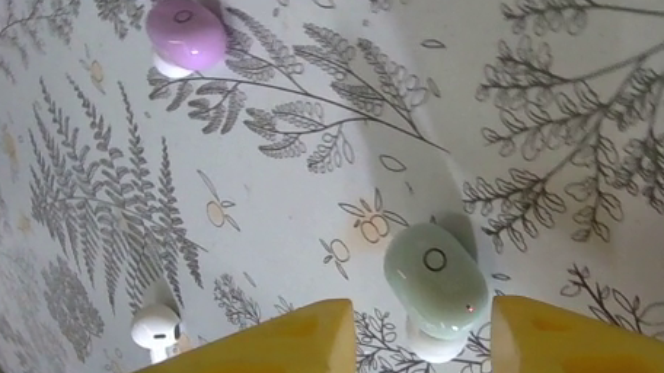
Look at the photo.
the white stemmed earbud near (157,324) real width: 0.6 in.
